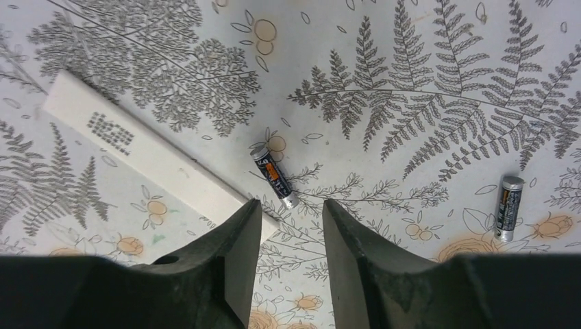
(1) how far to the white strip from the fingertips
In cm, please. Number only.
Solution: 9.4
